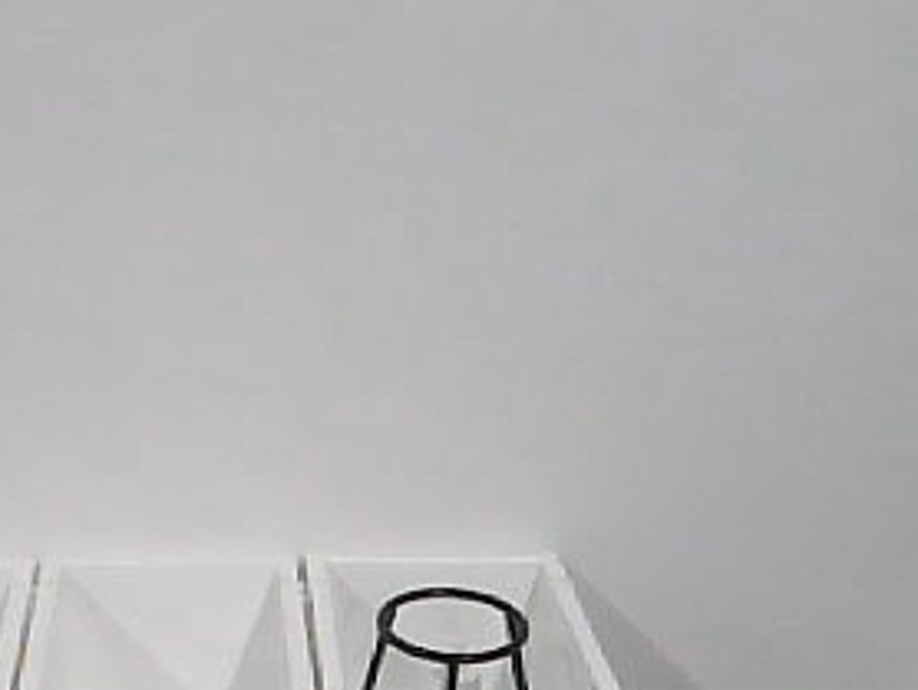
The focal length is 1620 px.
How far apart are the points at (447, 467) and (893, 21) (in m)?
0.338
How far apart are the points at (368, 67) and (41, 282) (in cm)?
21.3
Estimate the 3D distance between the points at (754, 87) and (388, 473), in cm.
29.2
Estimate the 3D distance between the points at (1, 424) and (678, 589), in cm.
42.2
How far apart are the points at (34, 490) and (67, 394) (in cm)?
6.3
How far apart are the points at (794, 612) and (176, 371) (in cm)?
41.4
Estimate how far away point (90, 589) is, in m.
0.975
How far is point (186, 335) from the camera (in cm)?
92.6
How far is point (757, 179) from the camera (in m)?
0.903
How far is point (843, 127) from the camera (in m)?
0.895
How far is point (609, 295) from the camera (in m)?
0.922
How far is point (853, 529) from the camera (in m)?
0.995
